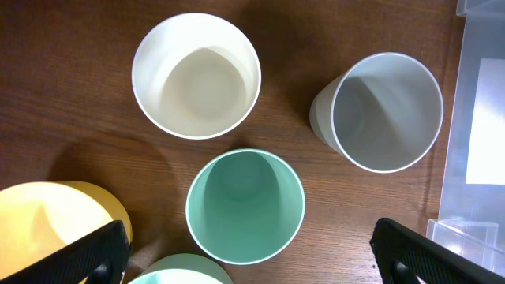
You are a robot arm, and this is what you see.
(1) In a NumPy image array indexed as img[row, col] with row 0 at the top, is the row index of the white cup at x=377, y=107 larger than that of the green cup at x=246, y=196?
Solution: No
(2) If this photo were printed on thin paper and held up to a light, would the white cup at x=377, y=107 look to the right or left of the green cup at x=246, y=196 when seen from the back?
Solution: Left
(3) Poking the white cup at x=377, y=107 so it moves away from the image's vertical centre line: left or right side?
Solution: Left
